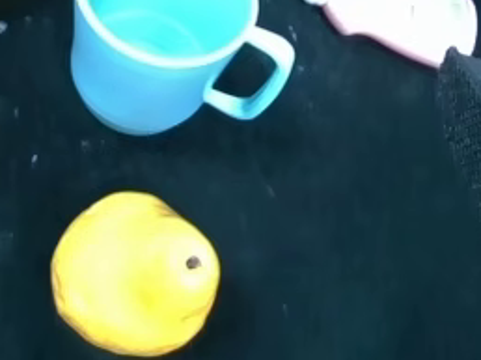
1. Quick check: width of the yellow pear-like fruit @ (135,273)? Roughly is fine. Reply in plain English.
The physical width of the yellow pear-like fruit @ (135,273) comes out to 7 cm.
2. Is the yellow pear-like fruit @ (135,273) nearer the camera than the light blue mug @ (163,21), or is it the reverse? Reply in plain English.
Comparing how far the yellow pear-like fruit @ (135,273) and the light blue mug @ (163,21) are from the camera, the nearer is the yellow pear-like fruit.
